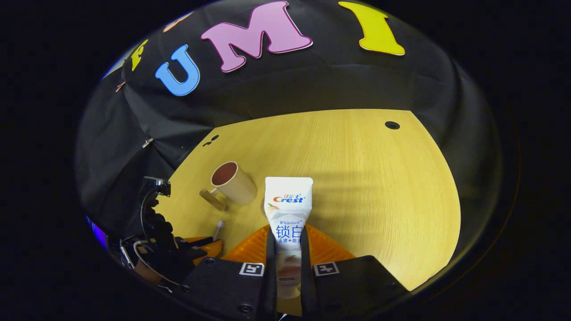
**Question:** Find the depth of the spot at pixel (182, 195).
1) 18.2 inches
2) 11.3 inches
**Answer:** 1

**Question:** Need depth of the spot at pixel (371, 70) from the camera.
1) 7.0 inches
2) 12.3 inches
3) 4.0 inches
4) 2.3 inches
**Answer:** 2

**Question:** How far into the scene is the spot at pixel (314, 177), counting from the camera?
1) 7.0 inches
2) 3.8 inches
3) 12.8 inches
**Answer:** 3

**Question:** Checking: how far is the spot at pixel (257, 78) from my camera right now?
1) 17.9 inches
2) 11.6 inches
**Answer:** 1

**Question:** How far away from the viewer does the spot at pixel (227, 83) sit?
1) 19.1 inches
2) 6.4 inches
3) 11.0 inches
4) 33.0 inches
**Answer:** 1

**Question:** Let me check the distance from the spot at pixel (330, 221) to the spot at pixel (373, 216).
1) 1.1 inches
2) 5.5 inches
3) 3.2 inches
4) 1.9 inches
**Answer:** 3

